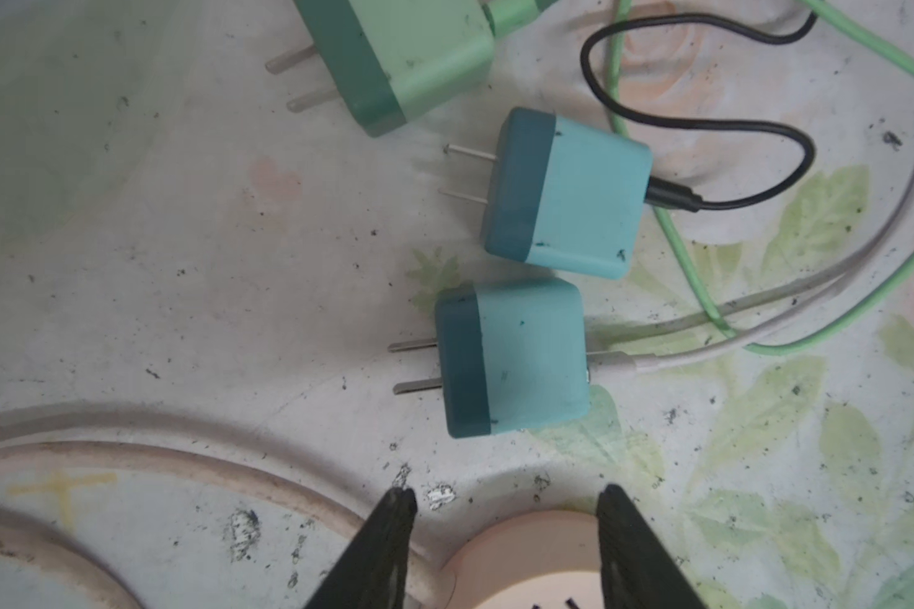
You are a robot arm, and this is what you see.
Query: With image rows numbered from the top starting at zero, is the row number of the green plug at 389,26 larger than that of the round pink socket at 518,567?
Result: No.
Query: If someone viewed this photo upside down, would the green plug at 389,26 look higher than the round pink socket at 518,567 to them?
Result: No.
